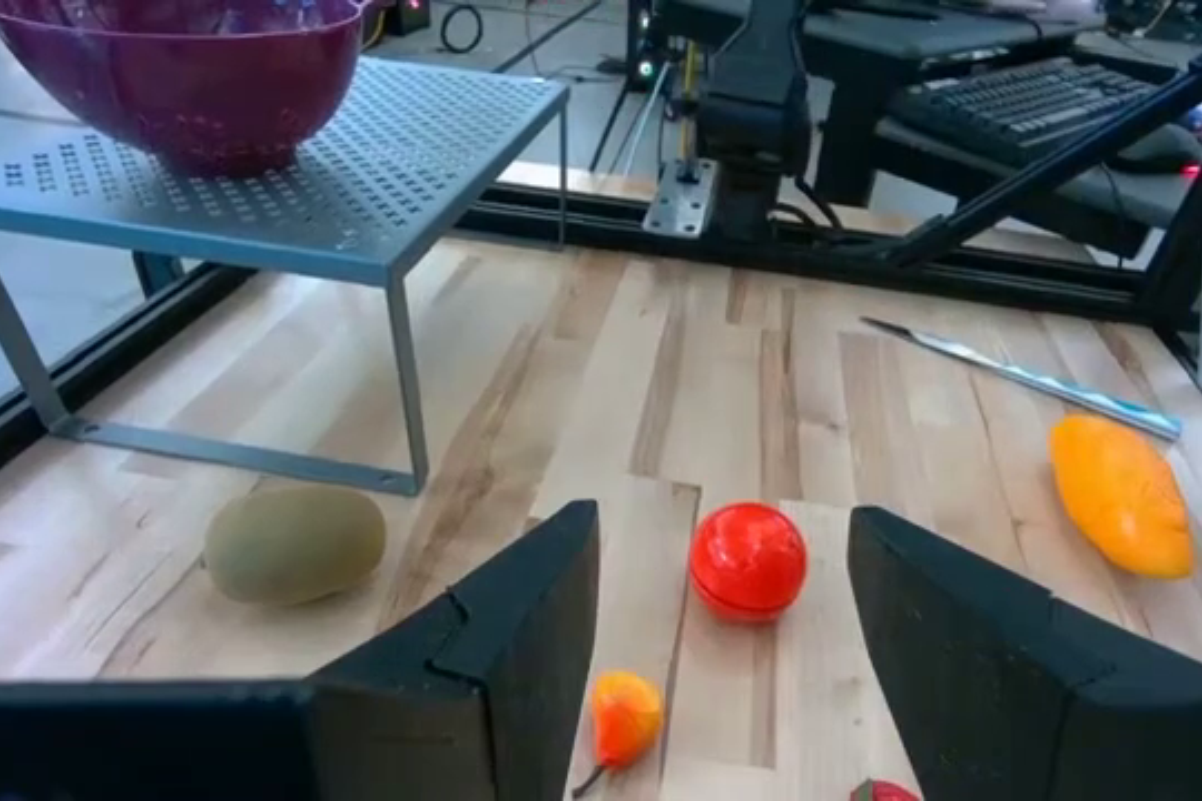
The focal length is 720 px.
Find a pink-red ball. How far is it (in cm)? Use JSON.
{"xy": [746, 557], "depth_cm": 31.7}
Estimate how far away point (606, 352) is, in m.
0.503
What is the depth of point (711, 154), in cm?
58.9
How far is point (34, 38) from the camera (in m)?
0.277
